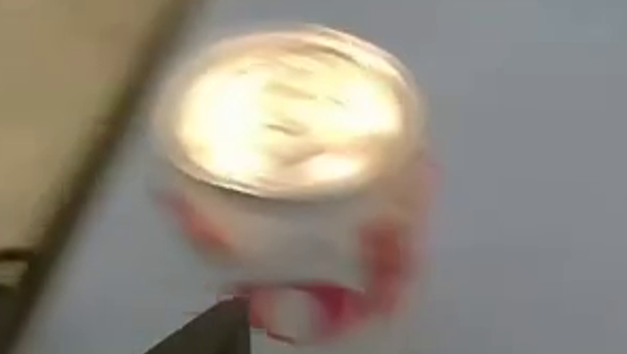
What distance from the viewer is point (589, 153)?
11.38 inches

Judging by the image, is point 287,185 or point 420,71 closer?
point 287,185

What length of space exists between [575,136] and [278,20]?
0.15 meters

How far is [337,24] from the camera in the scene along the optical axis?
348 millimetres

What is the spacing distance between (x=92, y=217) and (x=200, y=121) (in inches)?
6.00

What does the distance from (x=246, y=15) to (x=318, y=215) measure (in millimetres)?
227

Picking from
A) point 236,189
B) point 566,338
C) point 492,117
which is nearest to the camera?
point 236,189

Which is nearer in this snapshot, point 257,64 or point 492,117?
point 257,64

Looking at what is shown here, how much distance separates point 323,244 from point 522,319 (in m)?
0.12

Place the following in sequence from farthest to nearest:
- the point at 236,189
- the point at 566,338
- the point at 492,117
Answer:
the point at 492,117 → the point at 566,338 → the point at 236,189

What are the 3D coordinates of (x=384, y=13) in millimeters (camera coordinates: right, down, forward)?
(37, -82, 354)

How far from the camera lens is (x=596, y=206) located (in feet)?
0.89

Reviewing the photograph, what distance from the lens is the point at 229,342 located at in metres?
0.09

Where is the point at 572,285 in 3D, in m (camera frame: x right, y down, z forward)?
(0.099, 0.041, 0.247)

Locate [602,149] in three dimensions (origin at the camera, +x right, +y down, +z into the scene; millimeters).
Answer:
(128, -13, 291)

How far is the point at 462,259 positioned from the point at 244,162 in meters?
0.14

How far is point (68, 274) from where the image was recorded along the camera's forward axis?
26.2 cm

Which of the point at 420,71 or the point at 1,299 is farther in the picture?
the point at 420,71

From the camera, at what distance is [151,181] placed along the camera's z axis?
290mm

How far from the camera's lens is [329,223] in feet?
0.49

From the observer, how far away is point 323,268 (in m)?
0.16

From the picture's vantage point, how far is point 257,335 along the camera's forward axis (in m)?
0.18

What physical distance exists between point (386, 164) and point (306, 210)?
0.069ft
